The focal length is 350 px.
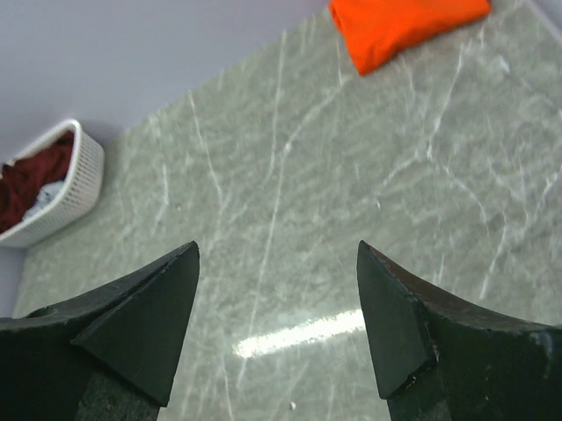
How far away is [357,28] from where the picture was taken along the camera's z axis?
52.5 cm

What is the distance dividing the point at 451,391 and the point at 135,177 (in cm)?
76.3

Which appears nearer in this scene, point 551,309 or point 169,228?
point 551,309

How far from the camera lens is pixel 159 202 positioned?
2.183 feet

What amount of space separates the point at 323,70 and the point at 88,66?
1.535 feet

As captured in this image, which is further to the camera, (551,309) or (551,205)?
(551,205)

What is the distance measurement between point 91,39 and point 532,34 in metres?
0.708

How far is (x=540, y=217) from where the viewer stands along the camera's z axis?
13.60 inches

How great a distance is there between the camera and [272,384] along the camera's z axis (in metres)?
0.425

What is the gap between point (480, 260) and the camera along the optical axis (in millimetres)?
359

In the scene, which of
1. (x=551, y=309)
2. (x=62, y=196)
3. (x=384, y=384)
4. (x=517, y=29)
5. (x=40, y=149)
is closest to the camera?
(x=384, y=384)

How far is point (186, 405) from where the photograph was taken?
476 mm

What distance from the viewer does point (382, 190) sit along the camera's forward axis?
444 mm

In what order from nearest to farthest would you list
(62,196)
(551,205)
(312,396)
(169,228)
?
(551,205) < (312,396) < (169,228) < (62,196)

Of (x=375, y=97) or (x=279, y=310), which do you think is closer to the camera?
(x=279, y=310)

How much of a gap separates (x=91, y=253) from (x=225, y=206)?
0.345m

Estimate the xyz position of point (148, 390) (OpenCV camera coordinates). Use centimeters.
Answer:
(-3.7, 5.1, 9.8)

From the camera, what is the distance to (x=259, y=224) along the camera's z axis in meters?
0.524

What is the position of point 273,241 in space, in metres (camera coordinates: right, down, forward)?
(-0.011, 0.044, 0.501)

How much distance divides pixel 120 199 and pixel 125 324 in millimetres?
717

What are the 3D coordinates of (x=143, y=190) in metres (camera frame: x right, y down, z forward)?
(-0.278, -0.041, 0.705)

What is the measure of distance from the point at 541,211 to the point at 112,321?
1.339 feet

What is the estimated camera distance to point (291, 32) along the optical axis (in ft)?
2.141
